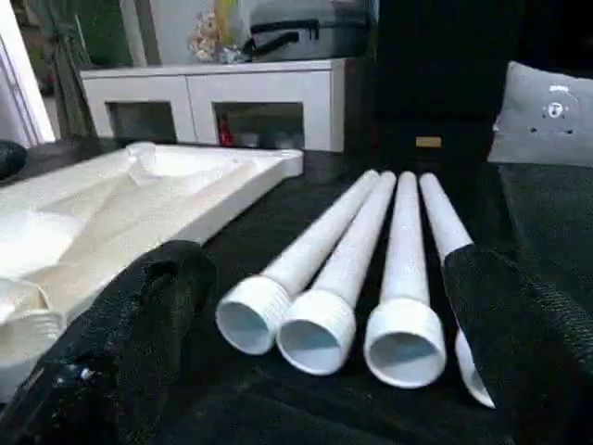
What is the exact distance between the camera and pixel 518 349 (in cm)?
6.9

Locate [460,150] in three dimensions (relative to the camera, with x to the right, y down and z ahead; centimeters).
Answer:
(38.5, -17.6, 85.8)

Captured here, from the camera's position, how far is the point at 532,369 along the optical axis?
0.066m

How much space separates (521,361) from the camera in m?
0.069

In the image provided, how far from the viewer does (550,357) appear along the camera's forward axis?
0.062 meters

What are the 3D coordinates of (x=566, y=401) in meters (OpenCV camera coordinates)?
(0.044, 0.029, 0.060)

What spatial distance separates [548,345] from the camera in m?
0.063

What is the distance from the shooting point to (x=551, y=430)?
0.205 feet

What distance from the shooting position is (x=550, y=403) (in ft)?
0.204

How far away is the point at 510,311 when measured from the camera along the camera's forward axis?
0.234 feet

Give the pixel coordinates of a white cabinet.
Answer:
(223,103)
